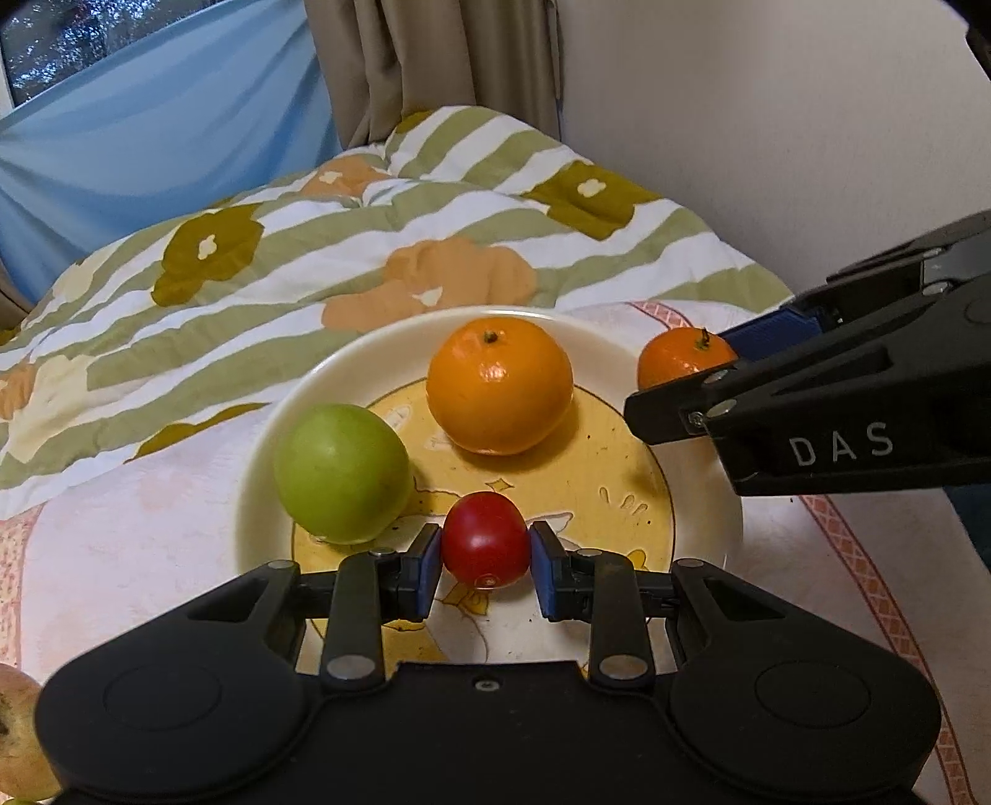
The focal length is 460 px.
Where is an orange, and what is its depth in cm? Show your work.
Position in the image: (500, 384)
Edges: (442, 428), (556, 342)
Size in pixels = √((556 − 442)² + (428 − 342)²) = 143 px
True size ≈ 5.8 cm
Depth = focal length × true size ÷ size in pixels = 460 × 5.8 ÷ 143 = 18.7 cm
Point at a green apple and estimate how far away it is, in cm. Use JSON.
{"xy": [342, 465], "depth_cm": 15.5}
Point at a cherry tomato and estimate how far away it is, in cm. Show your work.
Position in the image: (483, 537)
Edges: (485, 491), (485, 588)
Size in pixels = 588 − 491 = 97 px
True size ≈ 3.1 cm
Depth = focal length × true size ÷ size in pixels = 460 × 3.1 ÷ 97 = 14.7 cm
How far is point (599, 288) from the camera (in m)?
0.555
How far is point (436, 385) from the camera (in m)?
0.186
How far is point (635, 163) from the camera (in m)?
0.960
